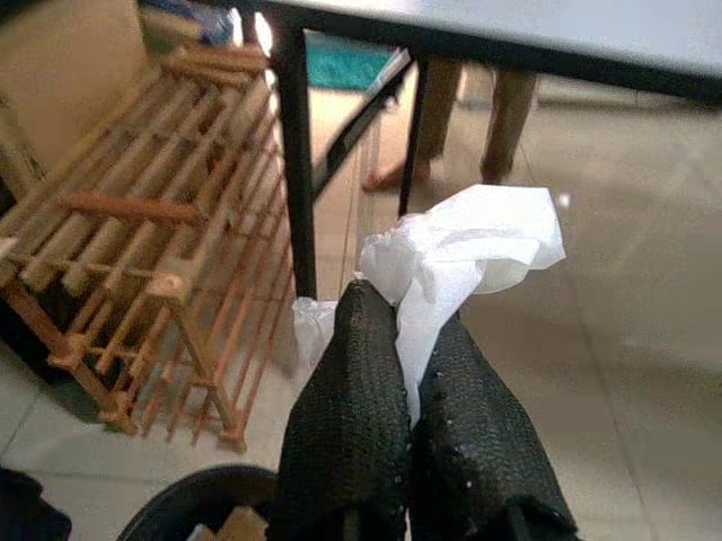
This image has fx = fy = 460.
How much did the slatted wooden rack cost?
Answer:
The photo can't show its price.
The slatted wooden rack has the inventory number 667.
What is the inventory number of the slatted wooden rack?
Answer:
It is 667.
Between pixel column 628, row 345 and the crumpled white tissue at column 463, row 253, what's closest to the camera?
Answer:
the crumpled white tissue at column 463, row 253
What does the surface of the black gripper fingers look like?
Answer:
The black fingers have a fine, bumpy texture of small repeating marks.
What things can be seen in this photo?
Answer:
There is a crumpled white tissue, black gripper fingers, a slatted wooden rack, a table with dark legs, a round black container, a tiled floor and a person's legs.
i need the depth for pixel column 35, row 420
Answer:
around 80.4 centimeters
